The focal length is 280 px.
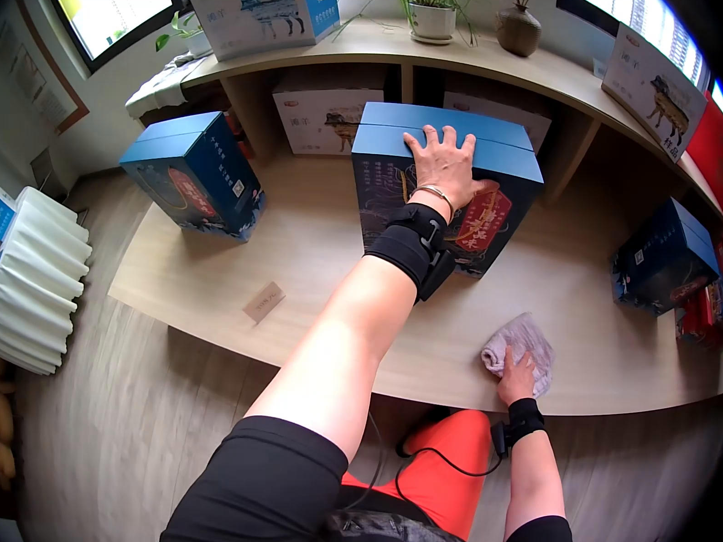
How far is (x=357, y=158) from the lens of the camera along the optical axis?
399 mm

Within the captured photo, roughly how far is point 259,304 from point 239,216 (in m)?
0.247

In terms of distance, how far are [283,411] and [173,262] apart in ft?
2.642

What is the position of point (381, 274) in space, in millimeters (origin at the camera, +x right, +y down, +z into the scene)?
(18, 3, 256)

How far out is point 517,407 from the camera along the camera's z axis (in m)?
0.402

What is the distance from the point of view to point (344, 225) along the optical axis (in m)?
0.849

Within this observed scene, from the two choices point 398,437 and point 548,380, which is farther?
point 398,437

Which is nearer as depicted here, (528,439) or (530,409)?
(528,439)

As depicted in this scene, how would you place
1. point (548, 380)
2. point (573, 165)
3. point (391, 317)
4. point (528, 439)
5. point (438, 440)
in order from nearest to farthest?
point (391, 317), point (528, 439), point (438, 440), point (548, 380), point (573, 165)

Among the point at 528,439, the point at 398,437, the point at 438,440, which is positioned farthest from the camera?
the point at 398,437

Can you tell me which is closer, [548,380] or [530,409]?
[530,409]

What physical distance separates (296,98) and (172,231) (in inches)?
23.51

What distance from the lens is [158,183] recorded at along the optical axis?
54.7 centimetres

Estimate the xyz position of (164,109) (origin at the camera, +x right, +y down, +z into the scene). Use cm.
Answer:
(-62.9, -54.3, 63.2)

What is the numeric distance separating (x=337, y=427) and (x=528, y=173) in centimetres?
41.8

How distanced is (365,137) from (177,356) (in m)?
1.207

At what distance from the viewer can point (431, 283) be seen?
0.331 meters

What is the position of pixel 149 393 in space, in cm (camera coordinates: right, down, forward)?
(-100.3, 59.4, 95.8)

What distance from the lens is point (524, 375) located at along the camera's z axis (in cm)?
47.2

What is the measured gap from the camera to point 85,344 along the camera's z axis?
107.9 centimetres

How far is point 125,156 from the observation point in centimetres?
49.4

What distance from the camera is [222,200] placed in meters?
0.616

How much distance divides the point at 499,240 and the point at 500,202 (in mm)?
110
